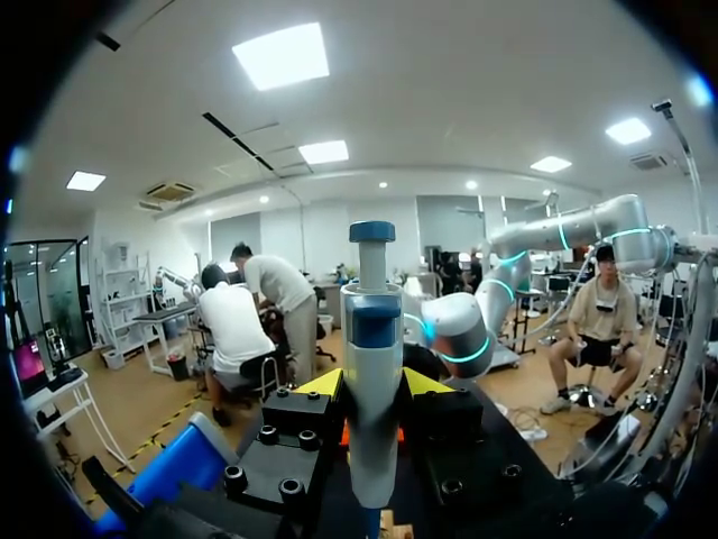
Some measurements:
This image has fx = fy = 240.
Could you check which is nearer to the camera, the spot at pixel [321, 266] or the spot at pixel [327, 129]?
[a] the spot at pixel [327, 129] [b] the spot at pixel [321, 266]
[a]
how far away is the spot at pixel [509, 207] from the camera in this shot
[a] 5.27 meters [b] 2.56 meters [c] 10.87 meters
[a]
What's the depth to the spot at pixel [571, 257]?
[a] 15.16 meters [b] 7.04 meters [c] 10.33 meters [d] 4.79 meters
[d]
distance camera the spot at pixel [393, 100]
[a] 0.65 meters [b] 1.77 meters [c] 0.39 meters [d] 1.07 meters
[b]
